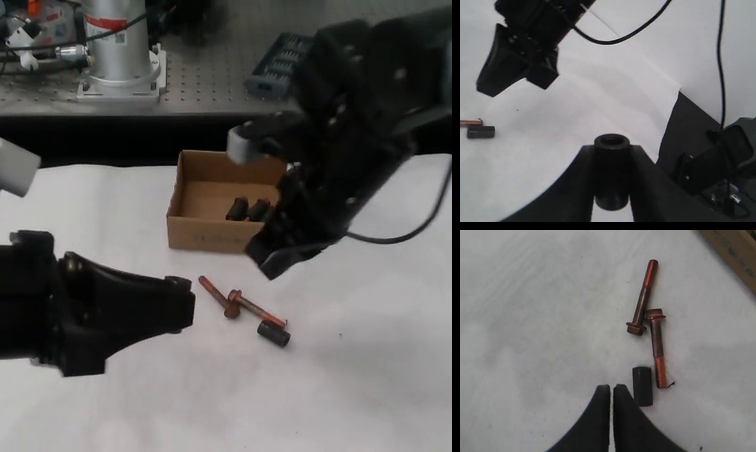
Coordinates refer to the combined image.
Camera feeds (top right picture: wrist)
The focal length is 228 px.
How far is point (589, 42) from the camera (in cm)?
67.6
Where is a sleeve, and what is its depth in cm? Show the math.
Location: (611, 177)
Edge pixels: (613, 133), (613, 210)
Apparent span = 210 − 133 = 77 px
True span ≈ 3.6 cm
Distance from the camera = focal length × true span ÷ apparent span = 228 × 3.6 ÷ 77 = 10.7 cm
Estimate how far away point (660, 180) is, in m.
0.08
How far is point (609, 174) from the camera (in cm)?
10.3
